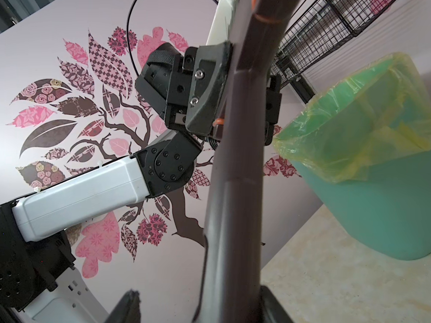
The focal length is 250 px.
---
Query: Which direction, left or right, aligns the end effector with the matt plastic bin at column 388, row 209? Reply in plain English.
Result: Relative to the gripper, the matt plastic bin at column 388, row 209 is on the right.
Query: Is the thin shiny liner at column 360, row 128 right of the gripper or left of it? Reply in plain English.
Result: Relative to the end effector, the thin shiny liner at column 360, row 128 falls on the right.
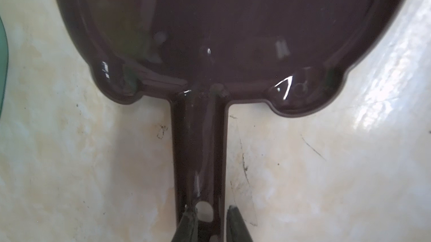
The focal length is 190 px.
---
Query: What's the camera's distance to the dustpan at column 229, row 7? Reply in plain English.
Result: From where the picture was taken, the dustpan at column 229, row 7 is about 93 mm away.
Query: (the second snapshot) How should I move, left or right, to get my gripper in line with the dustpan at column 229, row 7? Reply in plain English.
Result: The side of the gripper that the dustpan at column 229, row 7 is on is the right.
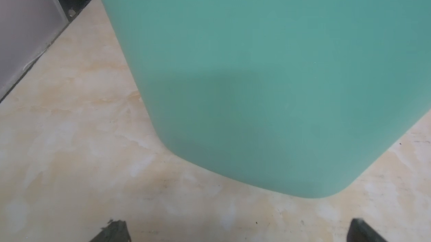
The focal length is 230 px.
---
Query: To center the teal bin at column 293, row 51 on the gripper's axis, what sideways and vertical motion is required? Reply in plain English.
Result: Along its own axes, the gripper should go toward the teal bin at column 293, row 51 by 22 mm to the right and 67 mm up.
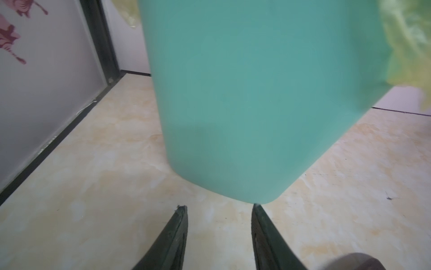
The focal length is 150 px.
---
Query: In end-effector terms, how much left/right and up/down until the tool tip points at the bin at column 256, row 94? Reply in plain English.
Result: Aiming the tool tip at the bin at column 256, row 94 without moving forward requires 26 mm to the right and 63 mm up.
